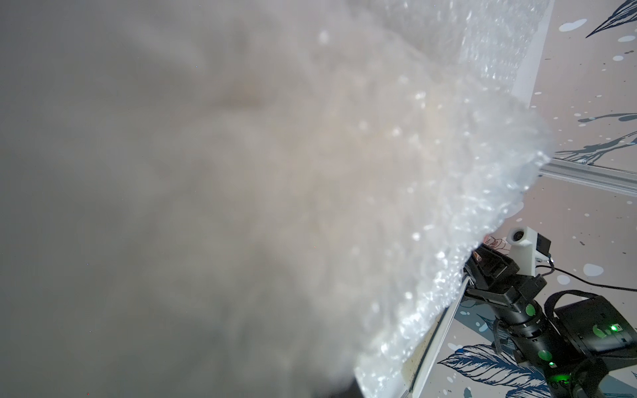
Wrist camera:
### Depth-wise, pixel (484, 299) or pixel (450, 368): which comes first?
pixel (484, 299)

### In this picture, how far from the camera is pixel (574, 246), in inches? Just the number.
23.7

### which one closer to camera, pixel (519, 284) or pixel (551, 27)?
pixel (519, 284)

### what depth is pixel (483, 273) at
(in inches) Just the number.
13.0

